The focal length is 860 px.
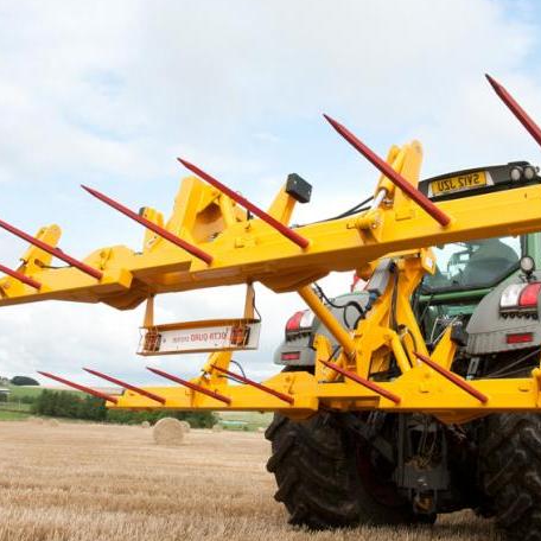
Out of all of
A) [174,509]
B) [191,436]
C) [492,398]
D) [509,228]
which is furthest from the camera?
[191,436]

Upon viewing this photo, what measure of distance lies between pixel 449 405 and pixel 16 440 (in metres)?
15.7

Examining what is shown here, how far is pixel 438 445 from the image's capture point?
4762 mm

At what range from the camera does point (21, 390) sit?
53040 mm

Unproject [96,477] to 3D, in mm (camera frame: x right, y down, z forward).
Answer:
(-1789, 2137, 8949)

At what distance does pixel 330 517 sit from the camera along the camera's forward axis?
16.8ft

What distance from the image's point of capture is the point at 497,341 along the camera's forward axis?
4.38m

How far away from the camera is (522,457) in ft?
13.6

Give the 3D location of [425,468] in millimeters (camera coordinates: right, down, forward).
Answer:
(851, 1085, 4676)

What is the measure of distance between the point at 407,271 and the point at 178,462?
28.8 feet

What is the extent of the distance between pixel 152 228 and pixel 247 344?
30.4 inches

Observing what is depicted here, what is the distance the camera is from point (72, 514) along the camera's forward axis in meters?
5.04

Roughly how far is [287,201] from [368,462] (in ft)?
6.89

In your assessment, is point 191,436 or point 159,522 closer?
point 159,522

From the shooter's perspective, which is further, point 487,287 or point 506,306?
point 487,287

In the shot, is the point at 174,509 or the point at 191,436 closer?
the point at 174,509

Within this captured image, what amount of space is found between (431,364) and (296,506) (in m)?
1.83

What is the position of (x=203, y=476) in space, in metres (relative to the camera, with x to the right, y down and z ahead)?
(-0.76, 2.35, 9.83)

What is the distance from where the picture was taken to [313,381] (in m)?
4.53

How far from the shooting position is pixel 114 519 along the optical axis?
4.88 metres

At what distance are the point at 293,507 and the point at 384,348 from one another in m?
1.24

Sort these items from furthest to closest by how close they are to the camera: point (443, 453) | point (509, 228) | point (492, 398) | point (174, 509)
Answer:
point (174, 509)
point (443, 453)
point (492, 398)
point (509, 228)

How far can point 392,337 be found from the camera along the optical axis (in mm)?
4502
